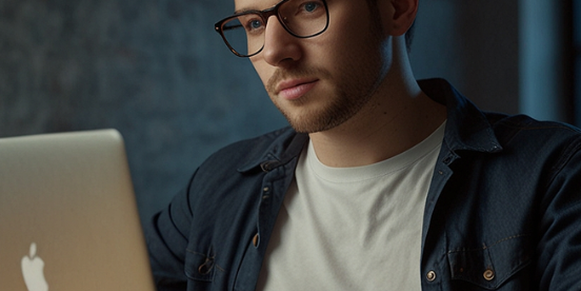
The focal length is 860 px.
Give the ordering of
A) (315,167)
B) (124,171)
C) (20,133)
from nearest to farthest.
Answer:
(124,171) → (315,167) → (20,133)

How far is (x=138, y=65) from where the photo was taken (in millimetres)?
3119

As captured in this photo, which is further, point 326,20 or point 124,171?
point 326,20

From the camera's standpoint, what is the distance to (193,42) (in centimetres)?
326

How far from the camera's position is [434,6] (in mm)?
4025

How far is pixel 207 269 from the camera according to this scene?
148cm

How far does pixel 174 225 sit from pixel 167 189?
5.23ft

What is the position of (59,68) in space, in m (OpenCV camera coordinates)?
(-0.80, -0.27, 2.93)

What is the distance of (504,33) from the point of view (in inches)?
157

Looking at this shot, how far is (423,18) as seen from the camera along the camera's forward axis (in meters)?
3.96

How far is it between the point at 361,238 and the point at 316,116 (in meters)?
0.20

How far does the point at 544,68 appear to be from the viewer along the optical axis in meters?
4.00

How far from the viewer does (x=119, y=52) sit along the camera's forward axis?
10.1 ft

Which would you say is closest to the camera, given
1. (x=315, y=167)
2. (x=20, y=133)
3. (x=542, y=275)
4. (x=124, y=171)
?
(x=124, y=171)

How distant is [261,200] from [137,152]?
1715 mm

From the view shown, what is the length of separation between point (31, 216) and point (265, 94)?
2586 mm

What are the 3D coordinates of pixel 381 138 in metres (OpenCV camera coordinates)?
(0.15, -0.01, 1.40)

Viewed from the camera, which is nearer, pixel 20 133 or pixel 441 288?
pixel 441 288

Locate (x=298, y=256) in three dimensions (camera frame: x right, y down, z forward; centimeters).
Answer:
(1, 18, 140)

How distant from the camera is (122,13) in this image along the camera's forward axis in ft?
10.1

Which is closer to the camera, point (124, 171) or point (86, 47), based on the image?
point (124, 171)

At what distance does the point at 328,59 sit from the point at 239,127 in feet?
6.81

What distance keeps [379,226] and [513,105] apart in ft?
8.93
